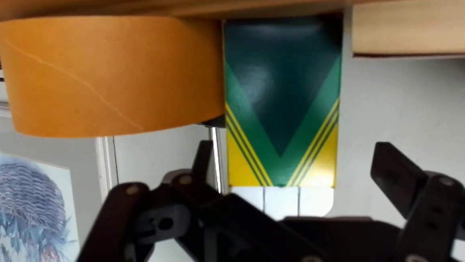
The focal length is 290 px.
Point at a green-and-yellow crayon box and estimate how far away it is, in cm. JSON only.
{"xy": [281, 105], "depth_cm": 14.4}
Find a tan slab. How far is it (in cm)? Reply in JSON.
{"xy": [423, 28], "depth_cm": 10.2}
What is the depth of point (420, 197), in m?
0.097
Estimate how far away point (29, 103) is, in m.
0.125
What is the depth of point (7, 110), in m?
0.655
